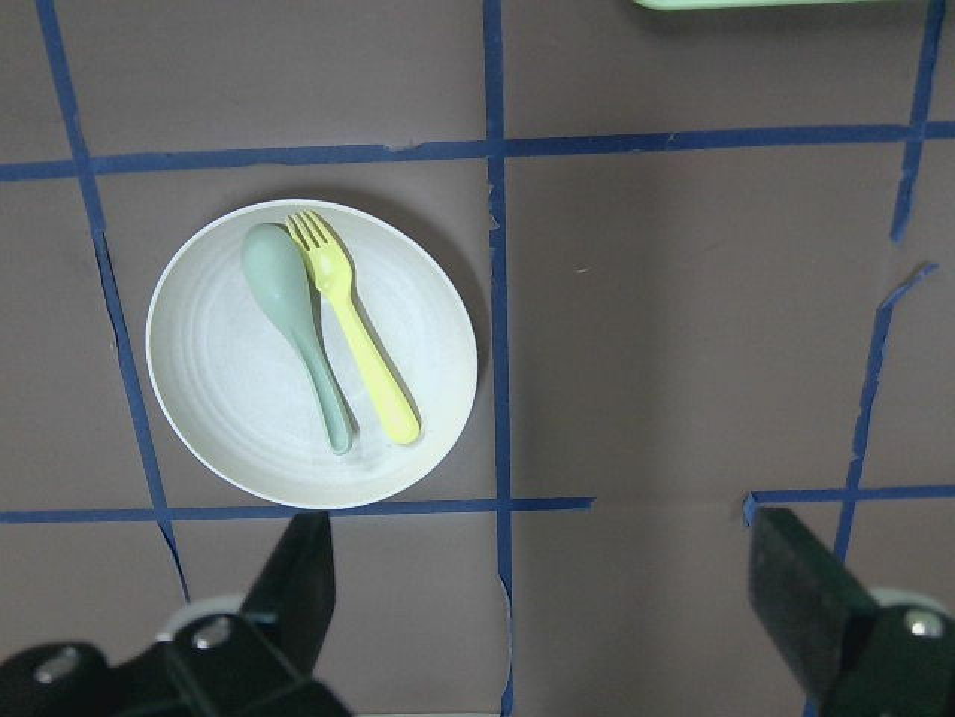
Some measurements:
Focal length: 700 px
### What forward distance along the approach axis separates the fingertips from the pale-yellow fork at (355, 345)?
0.275 meters

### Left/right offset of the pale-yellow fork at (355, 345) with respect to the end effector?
left by 0.101 meters

